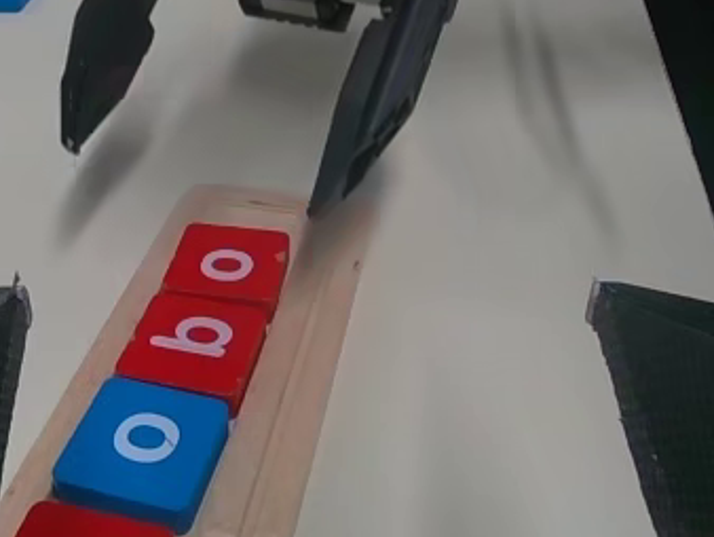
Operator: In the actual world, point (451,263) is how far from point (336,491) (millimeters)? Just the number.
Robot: 84
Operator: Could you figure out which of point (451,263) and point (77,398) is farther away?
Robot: point (451,263)
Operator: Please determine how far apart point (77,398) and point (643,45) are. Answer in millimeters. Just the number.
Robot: 302
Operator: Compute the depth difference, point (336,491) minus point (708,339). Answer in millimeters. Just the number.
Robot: 95
